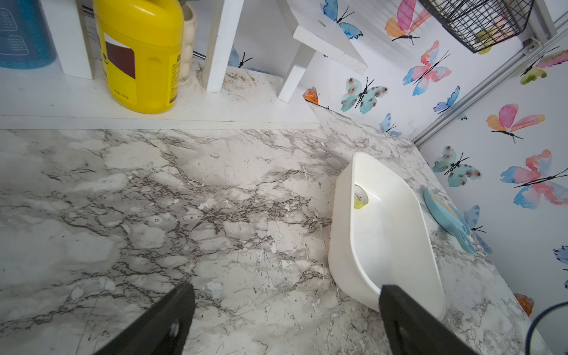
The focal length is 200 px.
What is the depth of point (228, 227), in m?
0.24
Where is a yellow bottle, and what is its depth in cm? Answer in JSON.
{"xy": [139, 26], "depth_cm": 17.5}
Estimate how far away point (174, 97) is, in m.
0.26
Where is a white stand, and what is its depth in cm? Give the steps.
Position in the image: (227, 14)
Opposite edges: (209, 41), (231, 47)
Size in pixels = sqrt((231 - 209)^2 + (47 - 41)^2) = 23 px
Actual size ≈ 3.1 cm
Depth = focal length * actual size / size in pixels = 200 * 3.1 / 23 = 27.0 cm
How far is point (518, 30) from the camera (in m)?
0.32
